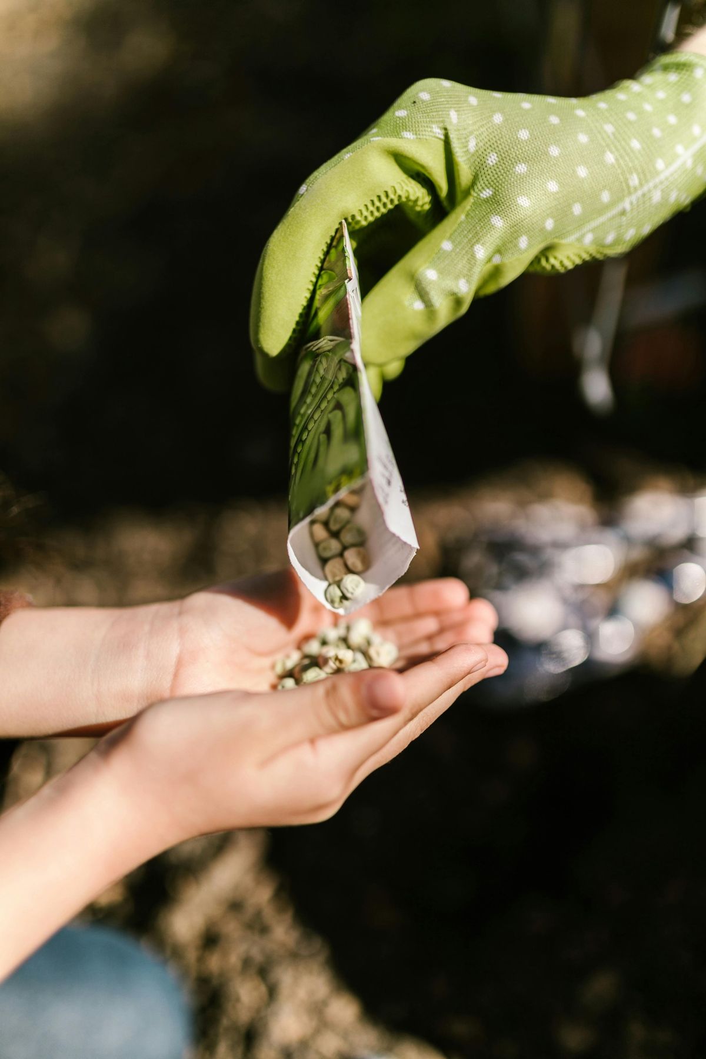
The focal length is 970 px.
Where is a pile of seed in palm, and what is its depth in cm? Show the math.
Pixel: (336, 653)
Opposite edges: (274, 670), (389, 640)
Size in the image = √((389 - 274)² + (670 - 640)²) = 119 px
Physical size ≈ 4.6 cm
Depth = focal length · physical size / size in the image = 970 · 4.6 / 119 = 37.5 cm
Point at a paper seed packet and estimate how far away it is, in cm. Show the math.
Pixel: (341, 440)
Opposite edges: (341, 225), (353, 609)
Size in the image = √((353 - 341)² + (609 - 225)²) = 384 px
Physical size ≈ 11.6 cm
Depth = focal length · physical size / size in the image = 970 · 11.6 / 384 = 29.3 cm
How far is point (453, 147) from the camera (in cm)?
31.0
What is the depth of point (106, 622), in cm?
38.9
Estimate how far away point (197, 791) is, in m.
0.288
